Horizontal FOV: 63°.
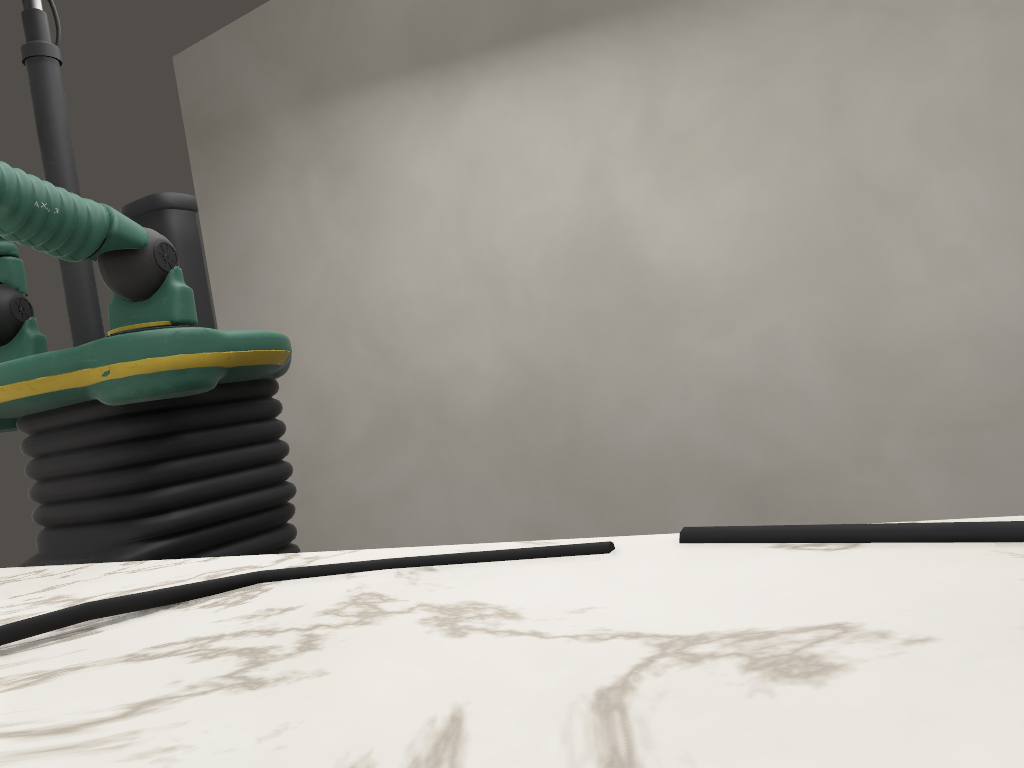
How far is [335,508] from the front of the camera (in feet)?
8.453

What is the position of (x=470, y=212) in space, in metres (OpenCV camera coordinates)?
(-0.110, -0.456, 2.218)

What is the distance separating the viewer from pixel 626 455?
6.681ft

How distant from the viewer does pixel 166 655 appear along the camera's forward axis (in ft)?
1.430

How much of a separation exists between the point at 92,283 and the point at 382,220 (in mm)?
1124

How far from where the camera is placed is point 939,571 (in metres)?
0.355

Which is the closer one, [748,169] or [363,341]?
[748,169]

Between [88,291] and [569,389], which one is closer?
[88,291]

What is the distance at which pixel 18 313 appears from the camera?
55.26 inches

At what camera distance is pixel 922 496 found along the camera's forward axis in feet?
5.555

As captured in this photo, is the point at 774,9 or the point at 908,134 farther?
the point at 774,9

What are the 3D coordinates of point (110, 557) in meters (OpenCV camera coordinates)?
(-0.578, 0.250, 1.201)

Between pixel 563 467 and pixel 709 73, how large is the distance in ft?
3.263

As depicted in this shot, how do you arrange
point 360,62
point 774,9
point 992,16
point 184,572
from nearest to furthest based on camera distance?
point 184,572, point 992,16, point 774,9, point 360,62

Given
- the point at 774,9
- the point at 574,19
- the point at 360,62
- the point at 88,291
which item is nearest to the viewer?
the point at 88,291

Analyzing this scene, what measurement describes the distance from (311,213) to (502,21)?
2.685 ft

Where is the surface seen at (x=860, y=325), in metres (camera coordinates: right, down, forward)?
(0.722, -0.121, 1.728)

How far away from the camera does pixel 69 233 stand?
1.073 metres

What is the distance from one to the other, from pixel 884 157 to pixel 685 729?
1.688 meters

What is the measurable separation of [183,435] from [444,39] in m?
1.401

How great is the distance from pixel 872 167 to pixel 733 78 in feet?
1.187

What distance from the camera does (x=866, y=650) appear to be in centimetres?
28.2

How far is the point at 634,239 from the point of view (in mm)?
1978
